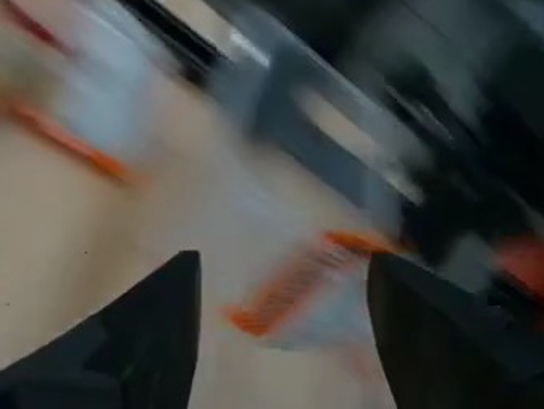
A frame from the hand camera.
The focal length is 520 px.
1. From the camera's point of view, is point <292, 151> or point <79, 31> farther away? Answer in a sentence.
Ranking point <79, 31> and point <292, 151> by depth, the farther comes out as point <292, 151>.
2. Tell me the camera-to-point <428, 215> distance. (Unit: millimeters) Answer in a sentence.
Looking through the camera, point <428, 215> is about 319 millimetres away.
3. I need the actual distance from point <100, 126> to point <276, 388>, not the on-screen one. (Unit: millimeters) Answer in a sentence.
The direct distance between point <100, 126> and point <276, 388> works out to 301 millimetres.
